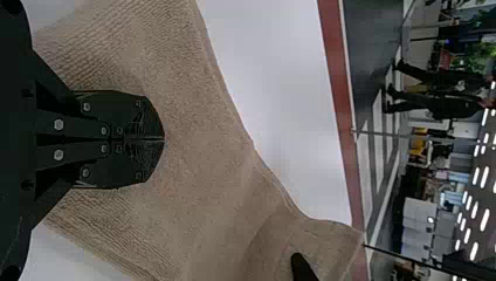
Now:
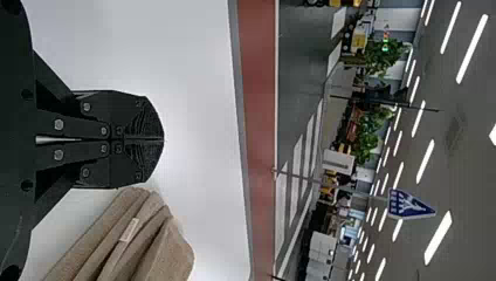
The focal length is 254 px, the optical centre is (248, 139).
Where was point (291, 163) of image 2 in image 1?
[372, 121]
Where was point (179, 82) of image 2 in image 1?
out of view
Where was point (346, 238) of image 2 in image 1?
[448, 205]
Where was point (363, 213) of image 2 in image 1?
[467, 175]
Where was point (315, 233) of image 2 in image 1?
[408, 199]
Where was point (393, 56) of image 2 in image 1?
out of view
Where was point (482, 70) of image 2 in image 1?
out of view
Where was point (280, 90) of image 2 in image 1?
[349, 40]
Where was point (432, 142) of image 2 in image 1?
out of view
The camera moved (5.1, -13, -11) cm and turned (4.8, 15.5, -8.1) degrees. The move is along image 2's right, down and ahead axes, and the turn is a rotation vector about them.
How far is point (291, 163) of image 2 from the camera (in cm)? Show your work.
In image 1: (372, 121)
Lens distortion: small
Corrected for the turn = (372, 121) rotated by (-4.8, -15.5, 8.1) degrees = (295, 155)
Shift in y = 155 - 163 = -8 px, too small to triangulate
Depth by eye: about 483.7 cm
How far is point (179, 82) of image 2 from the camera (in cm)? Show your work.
In image 1: out of view, so can't triangulate
Depth by eye: about 37.8 cm
